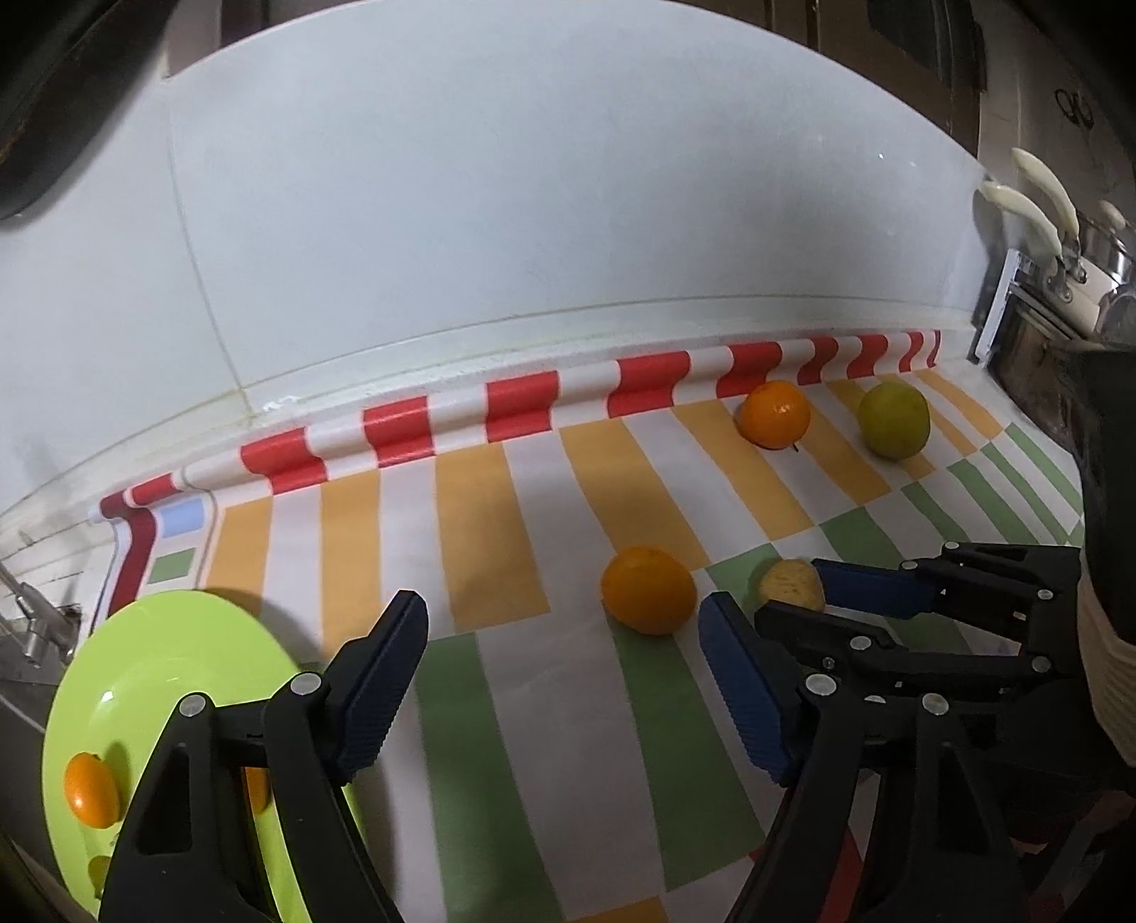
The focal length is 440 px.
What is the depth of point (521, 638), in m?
0.159
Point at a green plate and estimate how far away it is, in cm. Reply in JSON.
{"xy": [219, 642], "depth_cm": 13.1}
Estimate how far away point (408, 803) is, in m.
0.111
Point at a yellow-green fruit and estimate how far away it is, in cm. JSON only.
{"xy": [893, 414], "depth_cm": 20.3}
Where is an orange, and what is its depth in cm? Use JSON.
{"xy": [645, 588], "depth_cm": 14.5}
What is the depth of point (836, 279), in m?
0.254
